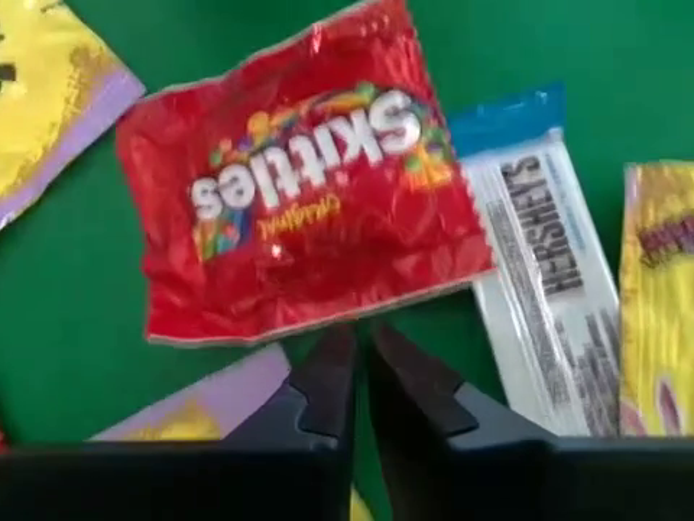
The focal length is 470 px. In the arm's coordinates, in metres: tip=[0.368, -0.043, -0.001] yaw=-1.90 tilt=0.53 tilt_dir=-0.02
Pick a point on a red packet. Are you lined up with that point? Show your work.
Red packet: at (310, 222)
Going straight down, the gripper lands at: (367, 343)
Error right in the picture ≈ -0.011 m
Error up in the picture ≈ 0.027 m
Picture right, in the arm's axes = (cos(yaw), sin(yaw)) = (cos(-1.90), sin(-1.90)) = (-0.323, -0.946)
Picture up, in the arm's axes = (-sin(yaw), cos(yaw)) = (0.946, -0.323)
Move = error right · picture right + error up · picture up = -0.011 · (-0.323, -0.946) + 0.027 · (0.946, -0.323) = (0.029, 0.002) m
New position = tip + move = (0.368, -0.043) + (0.029, 0.002) = (0.397, -0.041) m
Distance to move = √(0.029² + 0.002²) = 0.029 m
Lined up (within 0.02 m)? 0.029 ≥ 0.02, so no
